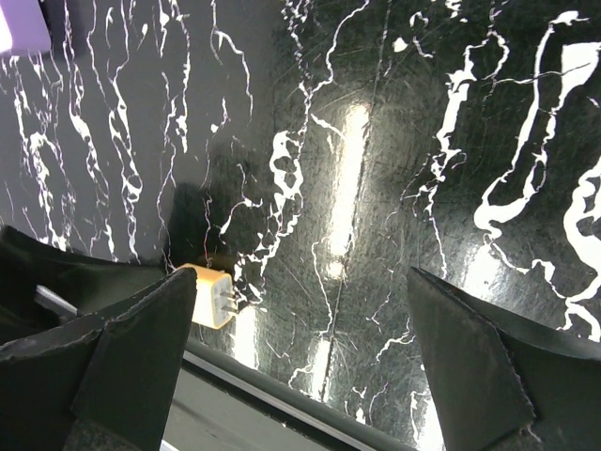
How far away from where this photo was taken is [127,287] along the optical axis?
1.000 ft

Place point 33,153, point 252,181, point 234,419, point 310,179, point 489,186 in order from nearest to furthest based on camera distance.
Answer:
point 489,186 < point 310,179 < point 252,181 < point 234,419 < point 33,153

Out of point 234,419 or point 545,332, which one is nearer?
point 545,332

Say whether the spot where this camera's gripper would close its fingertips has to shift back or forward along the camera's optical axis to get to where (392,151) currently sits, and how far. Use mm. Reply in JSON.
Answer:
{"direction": "forward", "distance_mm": 59}

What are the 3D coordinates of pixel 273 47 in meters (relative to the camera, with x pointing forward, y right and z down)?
(0.223, -0.019, -0.111)

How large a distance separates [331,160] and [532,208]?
11.2 cm

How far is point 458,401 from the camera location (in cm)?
10.1

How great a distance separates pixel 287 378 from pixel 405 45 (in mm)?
253

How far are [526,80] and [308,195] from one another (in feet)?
0.435

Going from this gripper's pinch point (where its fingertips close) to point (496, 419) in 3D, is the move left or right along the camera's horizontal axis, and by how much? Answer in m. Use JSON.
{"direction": "right", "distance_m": 0.045}

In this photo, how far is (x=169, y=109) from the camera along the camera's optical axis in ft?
0.907

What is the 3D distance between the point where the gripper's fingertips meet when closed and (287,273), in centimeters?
12.0

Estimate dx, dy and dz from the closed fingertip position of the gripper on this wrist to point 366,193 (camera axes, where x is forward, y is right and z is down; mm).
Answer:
(73, 39, -41)

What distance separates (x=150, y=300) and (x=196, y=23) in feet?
0.689

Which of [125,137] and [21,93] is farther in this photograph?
[21,93]

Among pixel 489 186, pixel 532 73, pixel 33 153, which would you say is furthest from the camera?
pixel 33 153

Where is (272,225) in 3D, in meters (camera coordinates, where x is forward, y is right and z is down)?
(0.262, -0.022, -0.003)

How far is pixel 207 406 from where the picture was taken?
0.362 meters

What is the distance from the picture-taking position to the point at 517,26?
0.541 ft

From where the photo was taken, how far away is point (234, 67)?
9.44 inches

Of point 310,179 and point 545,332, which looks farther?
point 310,179

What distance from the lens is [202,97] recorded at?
25.9 centimetres

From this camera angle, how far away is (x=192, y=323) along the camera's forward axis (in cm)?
33.8

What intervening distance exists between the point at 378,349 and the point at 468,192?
12.2 centimetres

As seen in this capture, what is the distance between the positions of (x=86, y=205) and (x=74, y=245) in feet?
0.206

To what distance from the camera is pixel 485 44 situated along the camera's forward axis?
0.172 meters

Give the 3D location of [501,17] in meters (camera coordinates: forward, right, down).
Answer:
(0.166, 0.091, -0.097)
